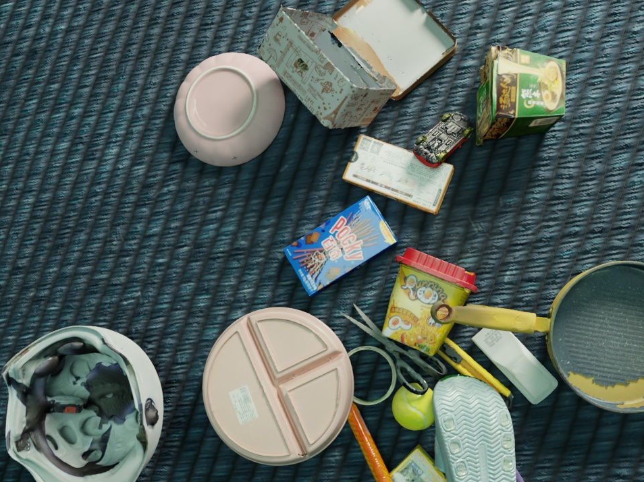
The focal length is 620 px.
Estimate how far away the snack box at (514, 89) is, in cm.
87.0
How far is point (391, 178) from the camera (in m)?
0.919
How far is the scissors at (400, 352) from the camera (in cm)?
88.3
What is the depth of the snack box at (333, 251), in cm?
93.8
